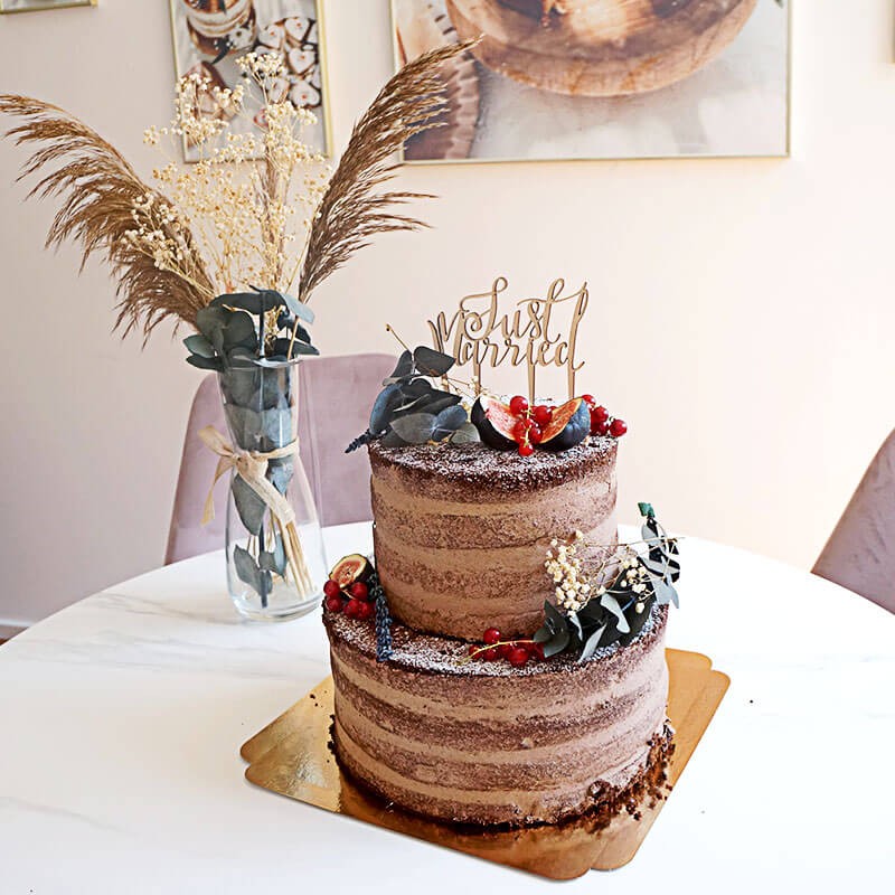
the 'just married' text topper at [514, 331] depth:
1.125 m
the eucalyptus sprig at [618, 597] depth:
1.032 m
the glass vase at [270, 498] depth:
1.248 m
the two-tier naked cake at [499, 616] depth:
1.039 m
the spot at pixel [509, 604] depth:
1.036 m
